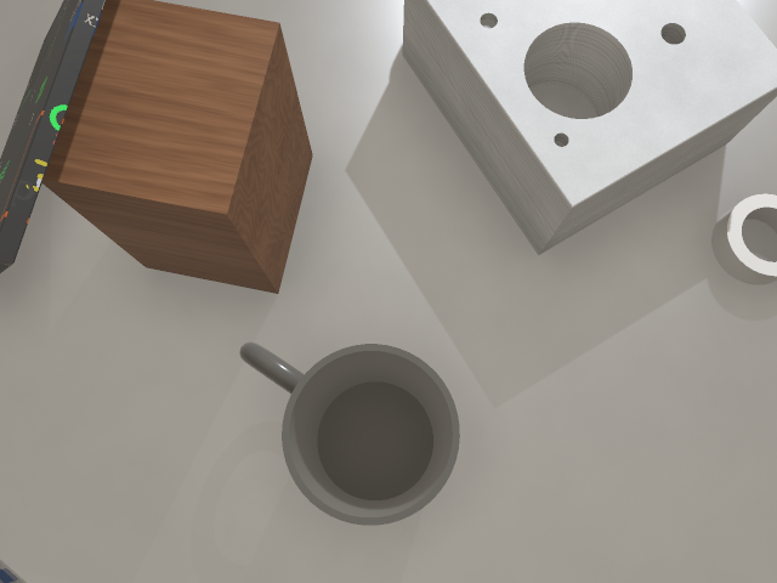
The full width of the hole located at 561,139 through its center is 0.7 centimeters.
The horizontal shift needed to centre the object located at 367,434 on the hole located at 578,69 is 20.3 centimeters.
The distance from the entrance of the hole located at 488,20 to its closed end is 0.4 centimeters.
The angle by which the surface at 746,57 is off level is 0°.
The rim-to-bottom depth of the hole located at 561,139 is 0.8 centimeters.
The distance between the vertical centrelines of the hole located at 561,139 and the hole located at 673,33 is 8.3 centimeters.
